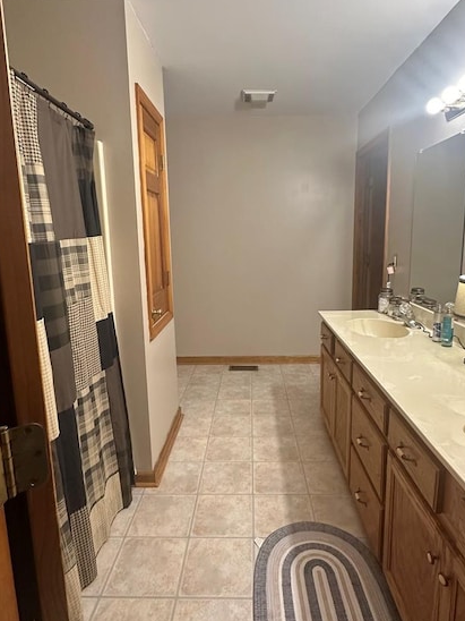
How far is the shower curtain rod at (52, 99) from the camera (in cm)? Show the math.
Opposite edges: (10, 69), (93, 130)
Physical size ≈ 41.2 cm
Size in pixels = sqrt((93 - 10)^2 + (130 - 69)^2) = 103 px
Focal length ≈ 390 px
Depth = focal length * physical size / size in pixels = 390 * 41.2 / 103 = 156.0 cm
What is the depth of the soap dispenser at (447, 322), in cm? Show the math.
Opposite edges: (447, 303), (447, 346)
Physical size ≈ 22.5 cm
Size in pixels = 346 - 303 = 43 px
Depth = focal length * physical size / size in pixels = 390 * 22.5 / 43 = 204.1 cm
